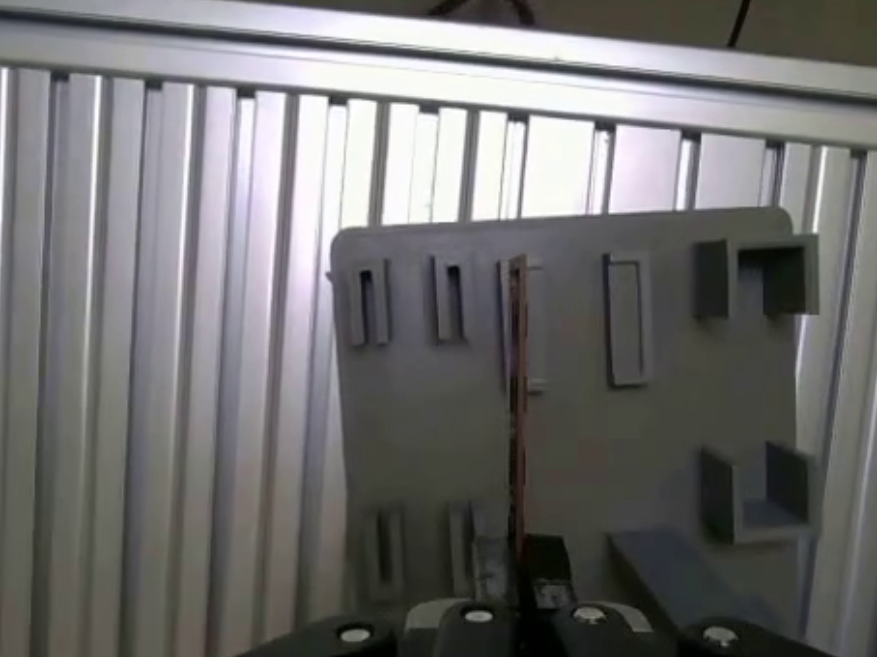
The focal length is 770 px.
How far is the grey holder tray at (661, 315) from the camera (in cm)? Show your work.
Actual size ≈ 20.6 cm
Edge pixels: (344, 422), (794, 419)
Size in pixels = √((794 - 344)² + (422 - 419)²) = 450 px
Depth = focal length · actual size / size in pixels = 770 · 20.6 / 450 = 35.2 cm
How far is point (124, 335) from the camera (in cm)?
33.6
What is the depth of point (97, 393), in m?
0.339
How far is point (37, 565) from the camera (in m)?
0.345
